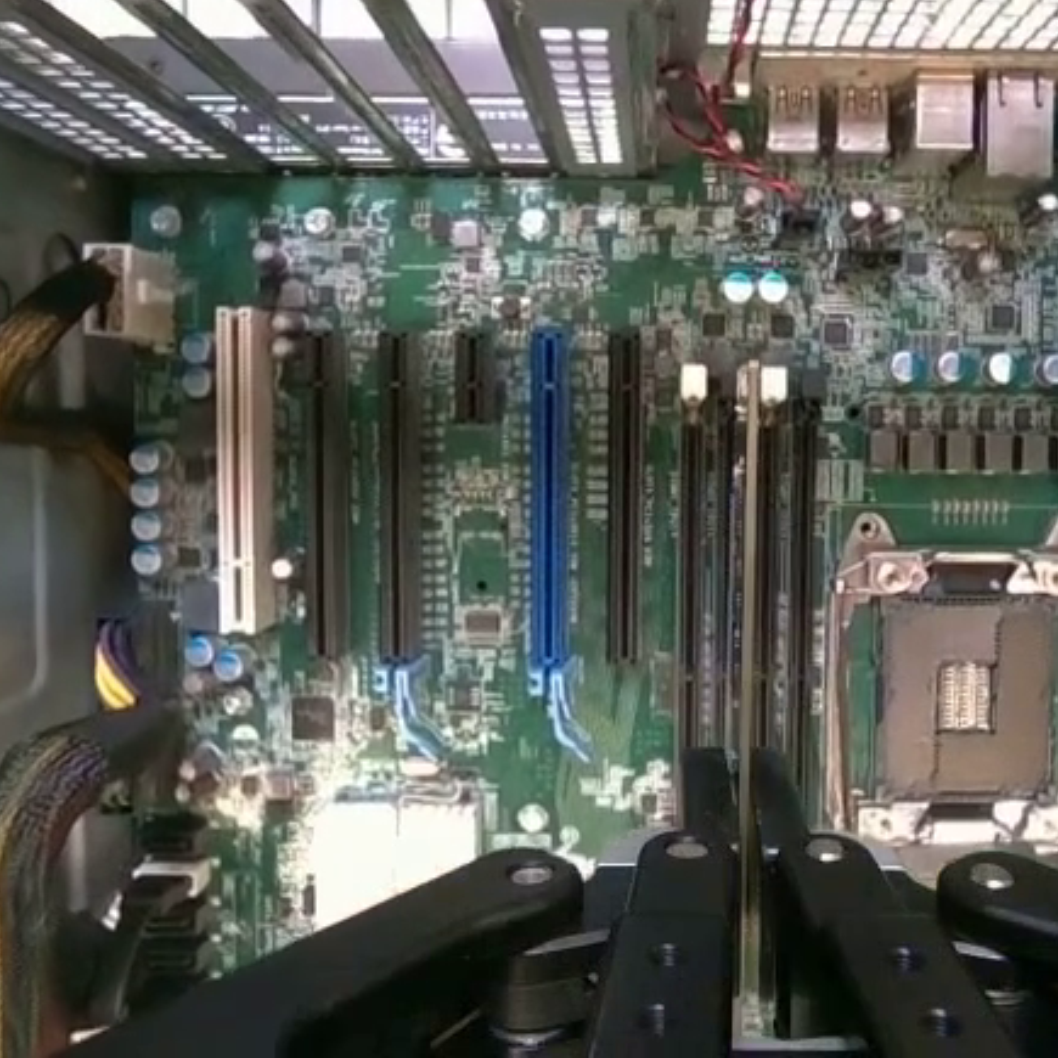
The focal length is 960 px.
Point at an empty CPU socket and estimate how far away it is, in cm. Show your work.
Pixel: (964, 684)
Edge pixels: (976, 604), (976, 796)
Apparent size = 796 - 604 = 192 px
True size ≈ 5.4 cm
Depth = focal length · true size / apparent size = 960 · 5.4 / 192 = 27.0 cm
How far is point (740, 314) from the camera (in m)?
0.26
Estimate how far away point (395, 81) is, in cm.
19.5
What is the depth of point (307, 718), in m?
0.27
